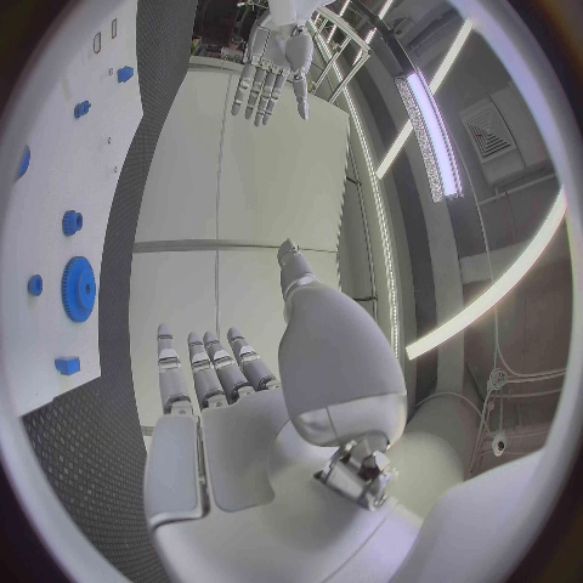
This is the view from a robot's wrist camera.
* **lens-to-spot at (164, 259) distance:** 67.9 centimetres
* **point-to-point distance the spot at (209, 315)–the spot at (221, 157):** 71.0 centimetres
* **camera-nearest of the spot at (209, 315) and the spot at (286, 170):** The spot at (209, 315)
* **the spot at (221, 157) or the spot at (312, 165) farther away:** The spot at (312, 165)
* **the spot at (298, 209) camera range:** 97.8 centimetres
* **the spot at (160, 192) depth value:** 66.2 centimetres
